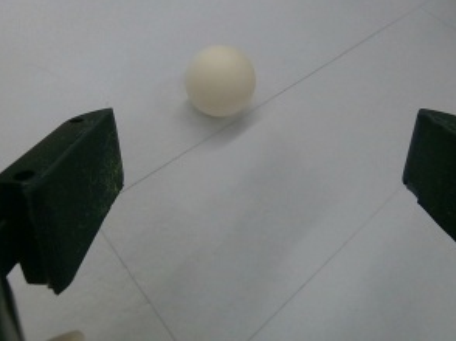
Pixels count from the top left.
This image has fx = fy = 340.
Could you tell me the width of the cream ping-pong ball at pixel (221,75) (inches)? About 1.5 in.
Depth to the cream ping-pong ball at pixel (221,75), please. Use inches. About 7.0 in.
